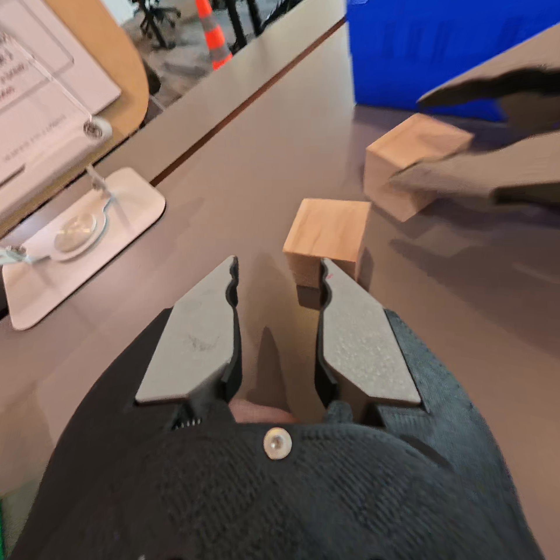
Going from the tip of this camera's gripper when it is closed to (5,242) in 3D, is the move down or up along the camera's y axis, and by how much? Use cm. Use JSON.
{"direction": "up", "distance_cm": 4.4}

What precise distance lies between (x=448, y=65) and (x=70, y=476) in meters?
0.349

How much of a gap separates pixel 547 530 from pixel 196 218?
1.125 ft

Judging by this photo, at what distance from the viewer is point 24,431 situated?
210 mm

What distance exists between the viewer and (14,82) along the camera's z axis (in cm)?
16.8

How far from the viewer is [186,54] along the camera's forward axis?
9.355 feet

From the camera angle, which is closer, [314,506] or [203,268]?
[314,506]

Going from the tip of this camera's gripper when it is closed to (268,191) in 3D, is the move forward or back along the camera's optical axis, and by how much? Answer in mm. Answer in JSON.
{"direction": "forward", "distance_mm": 117}

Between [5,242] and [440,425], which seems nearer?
[440,425]

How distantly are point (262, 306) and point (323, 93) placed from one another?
32.1cm

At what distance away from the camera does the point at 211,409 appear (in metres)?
0.059

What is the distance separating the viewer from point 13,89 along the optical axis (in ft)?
0.552

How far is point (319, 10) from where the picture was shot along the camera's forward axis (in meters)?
0.466

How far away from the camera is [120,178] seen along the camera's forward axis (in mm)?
362

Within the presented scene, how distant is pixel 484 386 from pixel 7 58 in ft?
1.251

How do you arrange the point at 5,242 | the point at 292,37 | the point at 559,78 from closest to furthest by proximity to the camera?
1. the point at 559,78
2. the point at 5,242
3. the point at 292,37

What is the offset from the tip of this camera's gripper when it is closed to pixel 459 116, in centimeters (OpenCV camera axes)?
(18.7, -15.6, 9.2)

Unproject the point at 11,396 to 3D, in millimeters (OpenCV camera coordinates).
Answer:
(-265, 115, 232)

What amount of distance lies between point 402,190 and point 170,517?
0.723ft

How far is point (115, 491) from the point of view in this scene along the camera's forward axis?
43 millimetres

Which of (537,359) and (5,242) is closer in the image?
(537,359)

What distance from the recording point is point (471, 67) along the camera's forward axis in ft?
0.677

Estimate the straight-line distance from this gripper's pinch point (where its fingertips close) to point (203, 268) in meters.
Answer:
0.120

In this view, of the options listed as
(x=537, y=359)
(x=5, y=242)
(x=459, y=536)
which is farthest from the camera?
(x=5, y=242)

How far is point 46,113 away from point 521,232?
0.371m

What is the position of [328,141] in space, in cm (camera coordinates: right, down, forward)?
(5.8, -16.6, 28.2)

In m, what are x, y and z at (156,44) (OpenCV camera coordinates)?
(-1.768, -3.375, 3.363)
